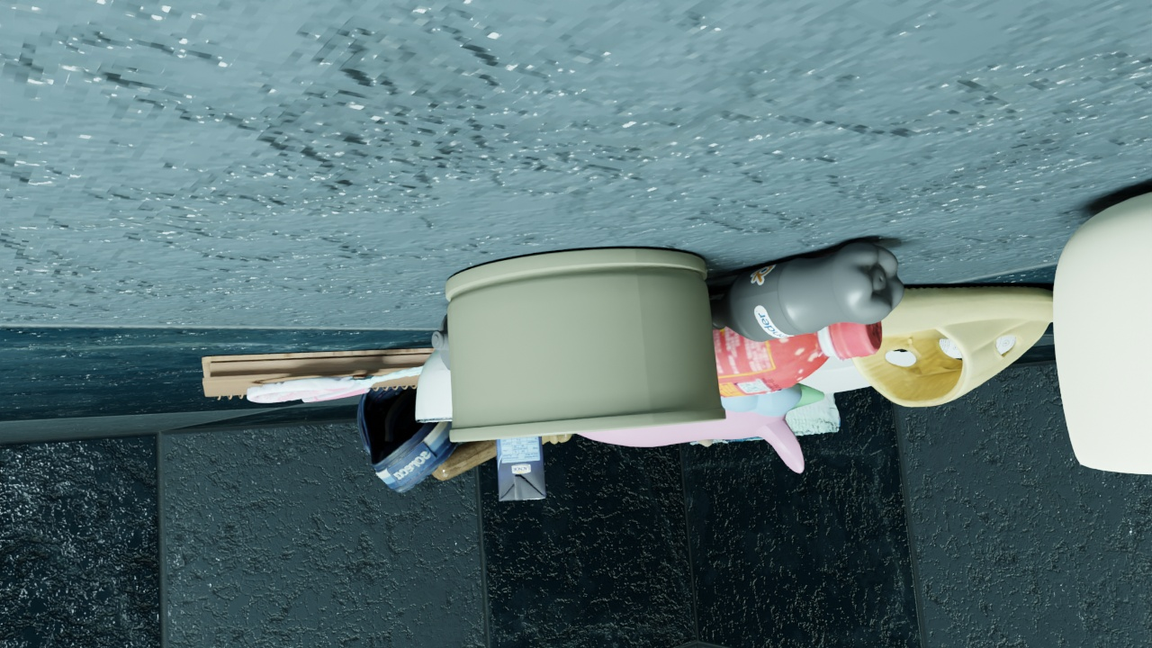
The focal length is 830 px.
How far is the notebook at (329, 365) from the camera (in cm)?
71.3
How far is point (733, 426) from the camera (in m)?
0.590
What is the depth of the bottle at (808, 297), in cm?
39.7
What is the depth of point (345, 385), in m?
0.609
